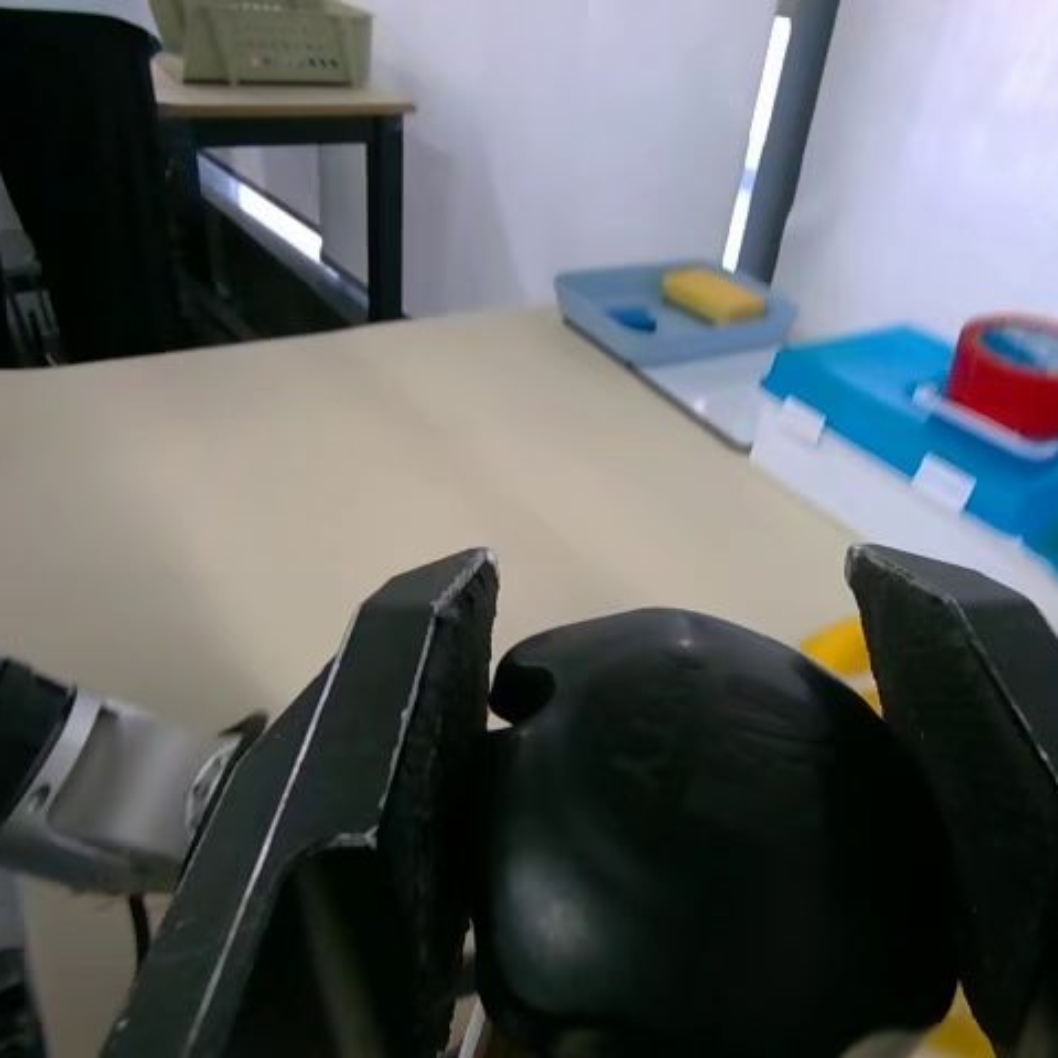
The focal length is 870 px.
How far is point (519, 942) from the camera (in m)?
0.066
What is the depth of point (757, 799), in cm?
6.9
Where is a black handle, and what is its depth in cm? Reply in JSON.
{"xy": [686, 871], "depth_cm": 6.4}
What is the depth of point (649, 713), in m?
0.074
